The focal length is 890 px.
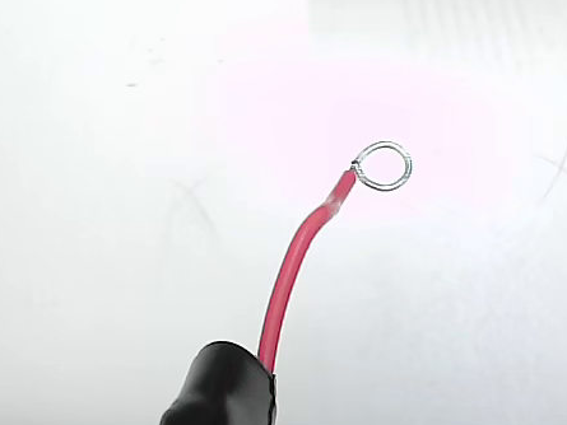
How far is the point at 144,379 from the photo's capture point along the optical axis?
0.770 feet

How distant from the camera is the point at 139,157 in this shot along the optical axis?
0.856ft

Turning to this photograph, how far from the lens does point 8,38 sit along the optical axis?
0.283 metres

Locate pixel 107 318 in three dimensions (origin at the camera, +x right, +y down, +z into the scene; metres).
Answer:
(-0.050, 0.030, 0.242)

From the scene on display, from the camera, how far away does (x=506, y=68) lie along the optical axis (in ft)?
0.866

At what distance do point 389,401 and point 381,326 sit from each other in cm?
2.1

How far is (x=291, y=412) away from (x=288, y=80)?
0.101 metres

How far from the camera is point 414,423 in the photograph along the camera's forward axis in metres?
0.226

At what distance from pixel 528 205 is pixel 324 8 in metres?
0.091

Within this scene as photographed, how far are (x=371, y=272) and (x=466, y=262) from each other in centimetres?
2.7

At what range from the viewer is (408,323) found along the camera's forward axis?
23.6 centimetres

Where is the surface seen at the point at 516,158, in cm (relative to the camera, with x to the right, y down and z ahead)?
(6.8, -1.6, 25.2)

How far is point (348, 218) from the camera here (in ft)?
0.818

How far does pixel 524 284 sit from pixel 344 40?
95 millimetres

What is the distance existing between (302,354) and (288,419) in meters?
0.019

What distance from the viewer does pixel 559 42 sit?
10.48 inches

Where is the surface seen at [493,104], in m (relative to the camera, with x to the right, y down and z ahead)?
(0.063, -0.032, 0.260)

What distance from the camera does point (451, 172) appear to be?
0.252 m
